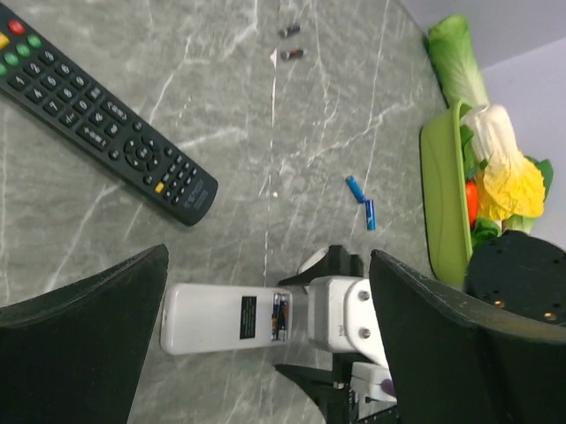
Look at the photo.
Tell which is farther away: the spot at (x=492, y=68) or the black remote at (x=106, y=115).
the spot at (x=492, y=68)

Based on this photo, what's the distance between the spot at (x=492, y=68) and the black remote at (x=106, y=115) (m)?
0.924 metres

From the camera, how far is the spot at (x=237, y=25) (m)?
0.366 metres

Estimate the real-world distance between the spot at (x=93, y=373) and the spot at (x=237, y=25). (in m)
0.368 metres

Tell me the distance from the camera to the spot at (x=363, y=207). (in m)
0.490 metres

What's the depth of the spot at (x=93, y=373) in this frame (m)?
0.091 metres

